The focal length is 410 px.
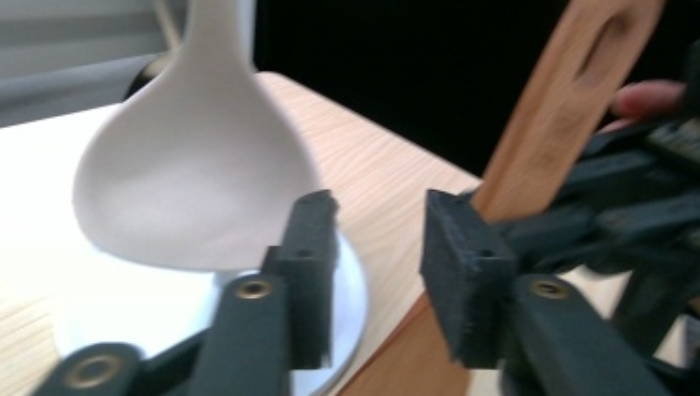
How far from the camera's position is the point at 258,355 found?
5.6 cm

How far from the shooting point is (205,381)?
52 mm

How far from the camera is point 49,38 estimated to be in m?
1.211

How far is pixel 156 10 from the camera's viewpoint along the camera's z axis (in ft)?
4.700

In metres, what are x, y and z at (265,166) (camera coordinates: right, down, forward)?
(-0.034, -0.013, 0.164)

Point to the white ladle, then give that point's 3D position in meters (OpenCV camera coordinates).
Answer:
[192,175], at (-0.063, -0.009, 0.161)

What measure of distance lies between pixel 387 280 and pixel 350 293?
0.044m

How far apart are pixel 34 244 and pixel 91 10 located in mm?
1317

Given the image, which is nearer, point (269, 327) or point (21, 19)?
point (269, 327)

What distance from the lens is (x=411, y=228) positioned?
15.41 inches

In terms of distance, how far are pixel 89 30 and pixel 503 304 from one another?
5.272 ft

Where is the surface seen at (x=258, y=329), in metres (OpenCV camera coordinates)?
(-0.014, 0.020, 0.062)

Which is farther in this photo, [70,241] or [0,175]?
[0,175]

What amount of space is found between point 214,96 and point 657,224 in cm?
14.9

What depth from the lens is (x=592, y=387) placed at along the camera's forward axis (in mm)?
48

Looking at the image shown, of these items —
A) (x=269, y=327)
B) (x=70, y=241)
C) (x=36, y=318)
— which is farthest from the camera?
(x=70, y=241)

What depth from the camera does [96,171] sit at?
139 mm

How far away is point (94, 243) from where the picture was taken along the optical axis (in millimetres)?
132
